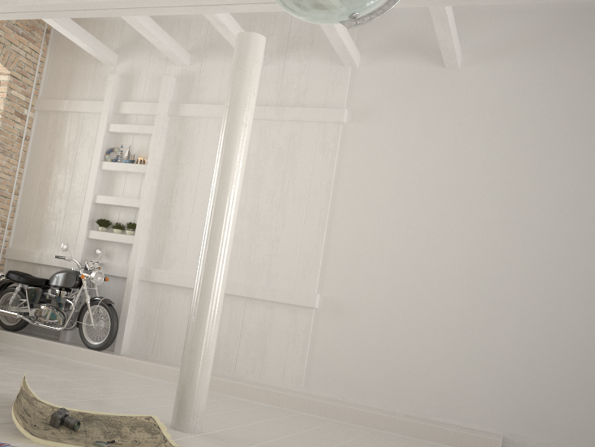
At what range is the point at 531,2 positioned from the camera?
5591 millimetres

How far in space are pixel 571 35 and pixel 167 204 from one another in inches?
198

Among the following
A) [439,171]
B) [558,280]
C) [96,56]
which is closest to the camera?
[558,280]

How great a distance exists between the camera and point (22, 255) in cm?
983

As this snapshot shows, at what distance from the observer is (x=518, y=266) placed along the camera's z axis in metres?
8.11

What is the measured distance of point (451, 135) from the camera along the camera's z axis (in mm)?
8551

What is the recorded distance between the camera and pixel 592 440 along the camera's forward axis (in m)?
7.64

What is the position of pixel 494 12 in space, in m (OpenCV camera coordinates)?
(2.19, -2.38, 8.67)

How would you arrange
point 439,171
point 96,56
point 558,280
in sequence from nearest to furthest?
1. point 558,280
2. point 439,171
3. point 96,56

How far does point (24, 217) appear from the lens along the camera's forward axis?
1001cm

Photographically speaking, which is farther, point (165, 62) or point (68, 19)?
point (165, 62)

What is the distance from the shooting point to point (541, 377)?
7859 millimetres

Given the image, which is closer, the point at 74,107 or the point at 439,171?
the point at 439,171

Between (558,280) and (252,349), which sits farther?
(252,349)

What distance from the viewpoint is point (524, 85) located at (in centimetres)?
843

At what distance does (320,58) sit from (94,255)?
3931 millimetres

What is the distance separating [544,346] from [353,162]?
9.34 ft

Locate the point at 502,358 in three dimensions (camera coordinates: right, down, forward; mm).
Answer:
(2104, 1413, 7991)

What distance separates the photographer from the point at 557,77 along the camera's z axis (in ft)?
27.4

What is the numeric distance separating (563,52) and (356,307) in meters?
3.54

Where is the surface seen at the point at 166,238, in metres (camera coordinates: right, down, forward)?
(-1.70, 0.20, 9.30)

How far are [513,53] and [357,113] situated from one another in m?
1.78

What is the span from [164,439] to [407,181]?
16.0 ft
